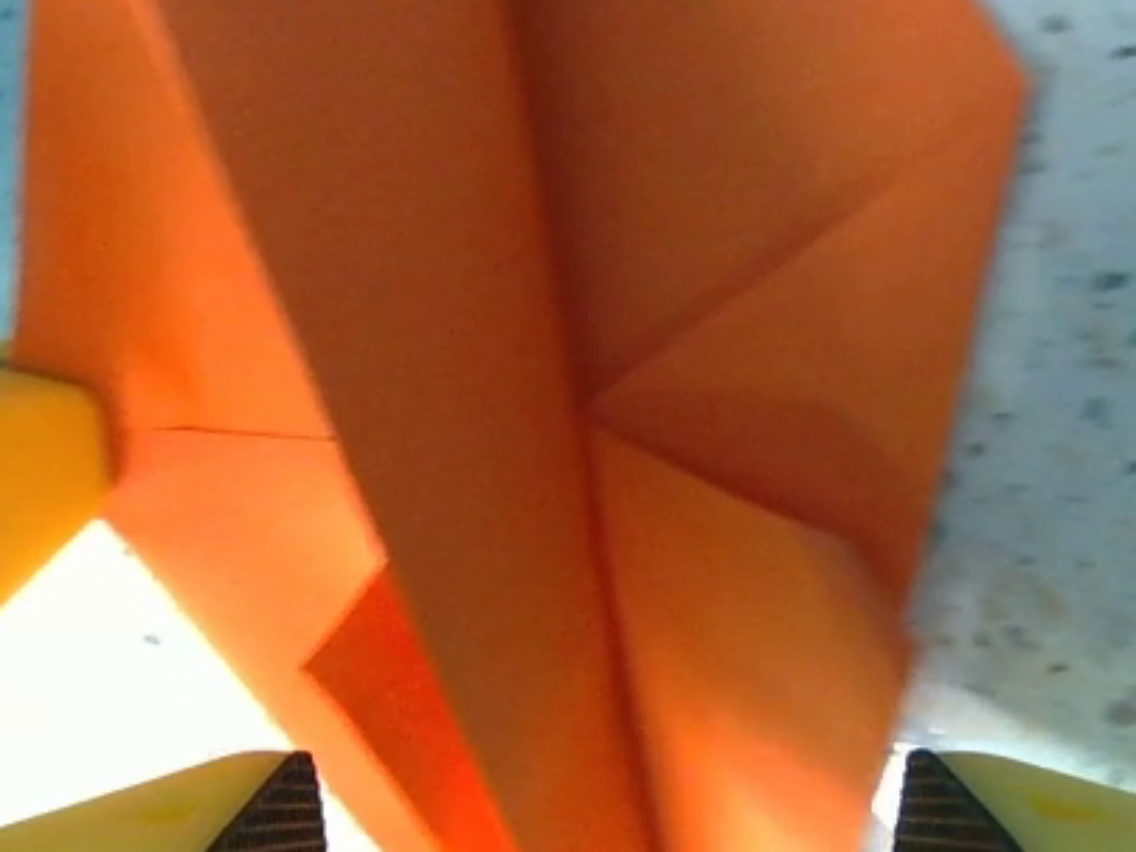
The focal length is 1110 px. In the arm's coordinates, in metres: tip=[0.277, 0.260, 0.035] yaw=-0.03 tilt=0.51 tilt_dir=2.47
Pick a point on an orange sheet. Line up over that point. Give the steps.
Orange sheet: pixel (524, 105)
Spot straight below the gripper: (698, 702)
Offset right in the picture ≈ -0.019 m
Offset up in the picture ≈ 0.060 m
Picture right, in the arm's axes = (cos(yaw), sin(yaw)) = (cos(-0.03), sin(-0.03)) = (1.000, -0.030)
Picture up, in the arm's axes = (-sin(yaw), cos(yaw)) = (0.030, 1.000)
Move = offset right * picture right + offset up * picture up = -0.019 * (1.000, -0.030) + 0.060 * (0.030, 1.000) = (-0.017, 0.061) m
Goal = tip + move = (0.277, 0.260) + (-0.017, 0.061) = (0.260, 0.321) m
Distance to move = sqrt((-0.017)^2 + 0.061^2) = 0.063 m
Lined up to begin with (within 0.02 m)? 0.063 >= 0.02, so no
